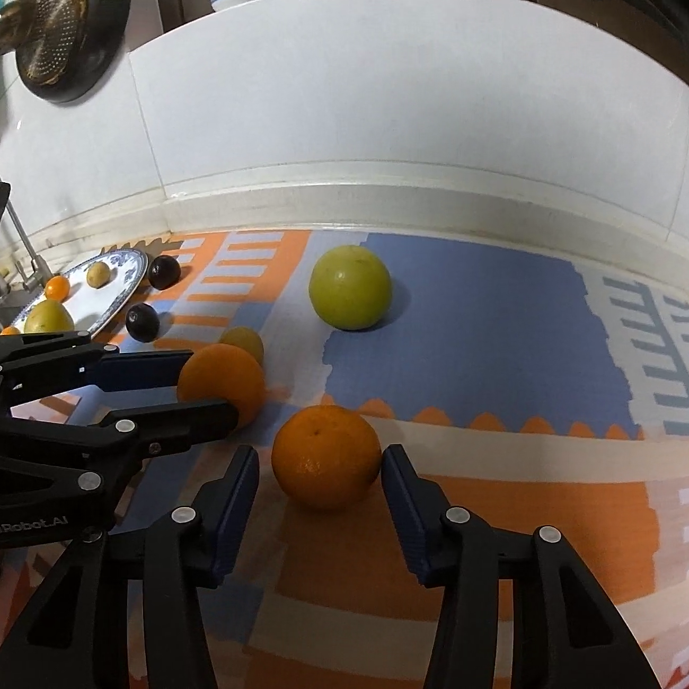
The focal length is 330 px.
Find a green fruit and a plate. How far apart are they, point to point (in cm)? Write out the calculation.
Green fruit: pixel (348, 283), depth: about 16.7 cm
Plate: pixel (92, 307), depth: about 25.5 cm
Gap in the image plane: about 23.3 cm
Depth gap = 25.5 - 16.7 = 8.8 cm
Straight-line distance = sqrt(gap in the image plane^2 + depth gap^2) = sqrt(23.3^2 + 8.8^2) = 24.9 cm
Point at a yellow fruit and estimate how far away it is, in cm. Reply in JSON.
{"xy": [239, 336], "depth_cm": 16.7}
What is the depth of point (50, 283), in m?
0.26
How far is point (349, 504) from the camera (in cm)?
10.8
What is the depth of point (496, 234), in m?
0.25
